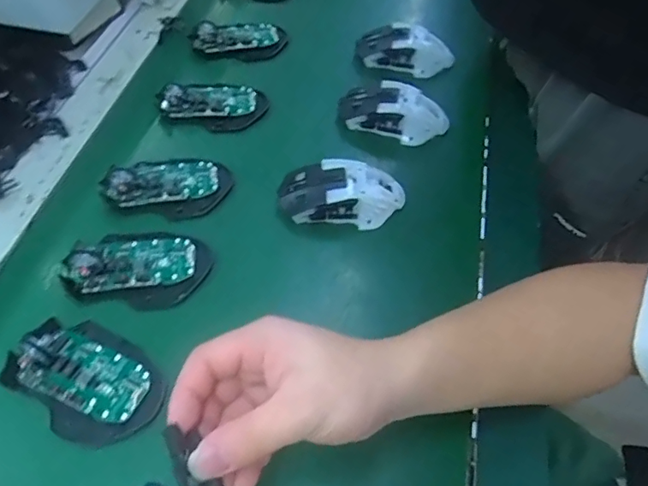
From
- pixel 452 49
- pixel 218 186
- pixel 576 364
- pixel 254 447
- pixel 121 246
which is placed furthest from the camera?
pixel 452 49

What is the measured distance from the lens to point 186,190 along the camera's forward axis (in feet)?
1.611

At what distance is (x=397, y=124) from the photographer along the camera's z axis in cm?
53.8

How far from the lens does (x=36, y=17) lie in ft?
1.857

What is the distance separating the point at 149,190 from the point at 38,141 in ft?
0.467

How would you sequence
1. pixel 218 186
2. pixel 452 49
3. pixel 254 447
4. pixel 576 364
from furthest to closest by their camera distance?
pixel 452 49 > pixel 218 186 > pixel 576 364 > pixel 254 447

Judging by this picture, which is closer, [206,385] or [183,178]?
[206,385]

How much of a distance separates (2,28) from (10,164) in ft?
0.573

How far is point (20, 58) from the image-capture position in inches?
22.34

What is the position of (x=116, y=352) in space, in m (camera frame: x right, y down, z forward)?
(-0.156, 0.083, 0.399)

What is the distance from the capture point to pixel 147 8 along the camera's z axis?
2.236 ft

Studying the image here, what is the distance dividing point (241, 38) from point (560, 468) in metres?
0.579

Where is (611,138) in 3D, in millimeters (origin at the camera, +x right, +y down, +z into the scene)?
(269, -98, 480)

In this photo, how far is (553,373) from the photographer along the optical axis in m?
0.346

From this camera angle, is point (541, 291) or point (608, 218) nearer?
point (541, 291)

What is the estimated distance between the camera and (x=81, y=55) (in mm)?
630

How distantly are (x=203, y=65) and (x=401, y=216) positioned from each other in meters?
0.287

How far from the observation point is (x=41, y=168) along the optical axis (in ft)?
1.691

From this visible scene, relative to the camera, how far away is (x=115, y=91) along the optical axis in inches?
22.66

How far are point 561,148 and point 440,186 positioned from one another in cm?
13.2

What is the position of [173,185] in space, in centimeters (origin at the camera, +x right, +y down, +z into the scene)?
(-14.1, -5.4, 49.5)

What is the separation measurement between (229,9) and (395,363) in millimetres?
608

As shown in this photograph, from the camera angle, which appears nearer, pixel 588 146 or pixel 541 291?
pixel 541 291
